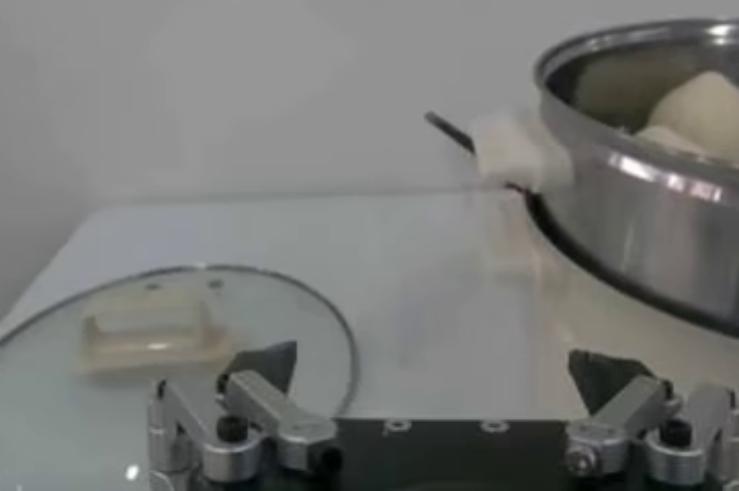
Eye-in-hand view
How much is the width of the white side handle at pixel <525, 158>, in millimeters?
40 millimeters wide.
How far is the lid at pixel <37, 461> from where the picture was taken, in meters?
Approximately 0.419 meters.
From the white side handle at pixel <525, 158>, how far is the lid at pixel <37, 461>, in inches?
Straight line: 13.9 inches.
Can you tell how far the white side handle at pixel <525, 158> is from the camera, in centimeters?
Close to 32.4 centimeters.
